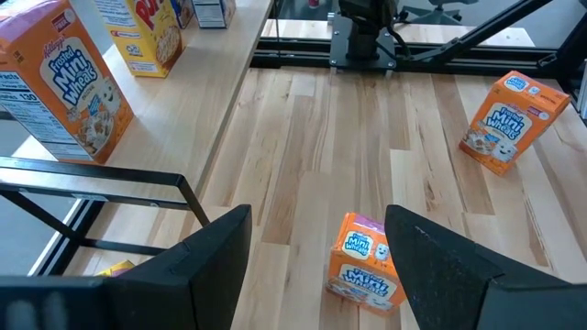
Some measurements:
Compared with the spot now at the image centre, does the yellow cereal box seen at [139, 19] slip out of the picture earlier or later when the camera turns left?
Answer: later
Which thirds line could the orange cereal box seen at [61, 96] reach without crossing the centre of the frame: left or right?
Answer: left
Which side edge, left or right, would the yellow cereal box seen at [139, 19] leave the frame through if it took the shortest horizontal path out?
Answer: left
